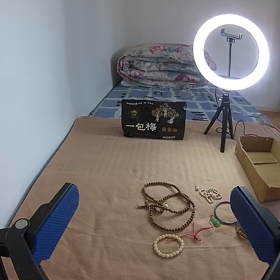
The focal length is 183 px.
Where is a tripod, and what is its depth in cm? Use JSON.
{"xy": [225, 117], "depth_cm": 61.7}
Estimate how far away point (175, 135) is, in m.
0.677
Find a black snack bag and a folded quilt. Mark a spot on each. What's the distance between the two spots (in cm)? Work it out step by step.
Black snack bag: pixel (154, 120), depth: about 66.5 cm
Folded quilt: pixel (161, 65), depth: about 128.4 cm
Gap across the image: about 45.7 cm
Depth gap = 128.4 - 66.5 = 61.9 cm
Straight-line distance = sqrt(gap across the image^2 + depth gap^2) = sqrt(45.7^2 + 61.9^2) = 76.9 cm
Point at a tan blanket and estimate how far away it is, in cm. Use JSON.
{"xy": [98, 172], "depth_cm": 51.4}
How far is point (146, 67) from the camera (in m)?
1.284
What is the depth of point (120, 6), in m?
1.298
